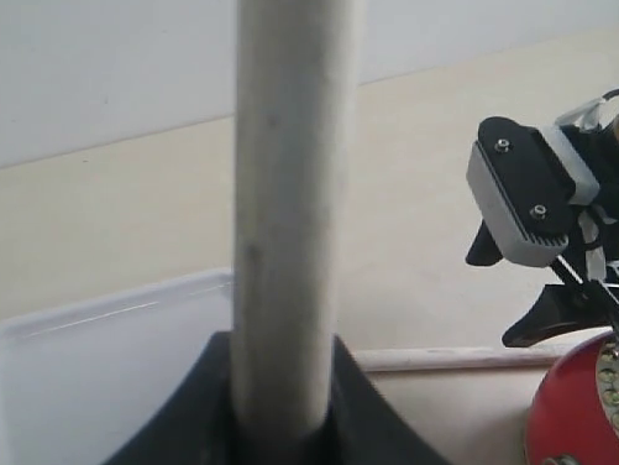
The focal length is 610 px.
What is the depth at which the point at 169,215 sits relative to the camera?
1.567 ft

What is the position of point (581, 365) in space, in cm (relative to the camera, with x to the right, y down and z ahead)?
(15.5, 7.6, 36.2)

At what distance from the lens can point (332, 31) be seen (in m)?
0.059

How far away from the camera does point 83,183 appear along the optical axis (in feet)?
1.568

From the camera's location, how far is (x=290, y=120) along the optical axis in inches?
2.45

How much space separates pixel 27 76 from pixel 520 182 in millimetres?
335

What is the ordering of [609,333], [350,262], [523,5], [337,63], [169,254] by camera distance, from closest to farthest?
[337,63] < [609,333] < [169,254] < [350,262] < [523,5]

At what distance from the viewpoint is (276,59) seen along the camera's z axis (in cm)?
6.0

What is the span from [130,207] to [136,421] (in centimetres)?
17.6

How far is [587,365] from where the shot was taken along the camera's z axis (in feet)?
1.171

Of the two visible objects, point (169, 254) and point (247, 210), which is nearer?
point (247, 210)

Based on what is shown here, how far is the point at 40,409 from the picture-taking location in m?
0.354

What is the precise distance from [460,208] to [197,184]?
241mm

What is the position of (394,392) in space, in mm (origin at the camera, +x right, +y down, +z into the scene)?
(58, 109, 424)

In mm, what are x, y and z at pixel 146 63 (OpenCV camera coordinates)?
(-129, -133, 471)

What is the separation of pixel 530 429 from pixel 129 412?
24.5cm

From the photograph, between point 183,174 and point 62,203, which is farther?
point 183,174

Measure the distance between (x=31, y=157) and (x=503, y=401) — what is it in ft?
1.318

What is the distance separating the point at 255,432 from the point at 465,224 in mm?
499

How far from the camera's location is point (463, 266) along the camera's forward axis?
1.704ft

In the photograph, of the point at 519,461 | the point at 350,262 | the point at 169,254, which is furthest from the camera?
the point at 350,262

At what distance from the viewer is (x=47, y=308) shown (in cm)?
39.7

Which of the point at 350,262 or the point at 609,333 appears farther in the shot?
the point at 350,262
